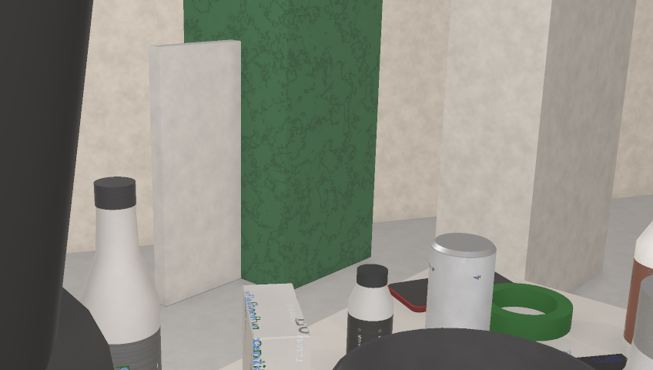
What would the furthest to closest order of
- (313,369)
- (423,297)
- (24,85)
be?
(423,297), (313,369), (24,85)

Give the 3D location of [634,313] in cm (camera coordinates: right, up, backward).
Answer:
(31.8, -13.3, -84.6)

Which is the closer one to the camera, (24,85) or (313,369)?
(24,85)

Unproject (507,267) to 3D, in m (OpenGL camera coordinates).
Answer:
(0.625, -0.287, -2.827)

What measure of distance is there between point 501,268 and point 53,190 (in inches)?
102.28

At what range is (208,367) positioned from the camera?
2521mm

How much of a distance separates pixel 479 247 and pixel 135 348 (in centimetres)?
36.1

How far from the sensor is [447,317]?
817mm

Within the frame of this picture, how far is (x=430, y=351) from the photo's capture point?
0.646 m

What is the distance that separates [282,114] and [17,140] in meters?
2.585

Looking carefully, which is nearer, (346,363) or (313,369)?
(346,363)

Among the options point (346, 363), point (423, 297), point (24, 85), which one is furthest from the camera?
point (423, 297)

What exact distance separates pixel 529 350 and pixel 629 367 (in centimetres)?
42.2

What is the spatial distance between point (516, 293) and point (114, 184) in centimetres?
55.2

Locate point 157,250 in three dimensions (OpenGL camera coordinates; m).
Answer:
(-0.602, -0.235, -2.910)

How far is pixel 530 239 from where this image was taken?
2767mm

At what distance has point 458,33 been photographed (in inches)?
109.35

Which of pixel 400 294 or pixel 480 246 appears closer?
pixel 480 246

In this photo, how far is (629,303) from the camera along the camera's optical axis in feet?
2.806

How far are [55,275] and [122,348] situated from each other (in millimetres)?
231

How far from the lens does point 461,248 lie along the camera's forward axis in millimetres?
807

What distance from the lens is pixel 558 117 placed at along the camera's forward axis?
2757 mm

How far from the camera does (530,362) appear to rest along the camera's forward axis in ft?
2.066
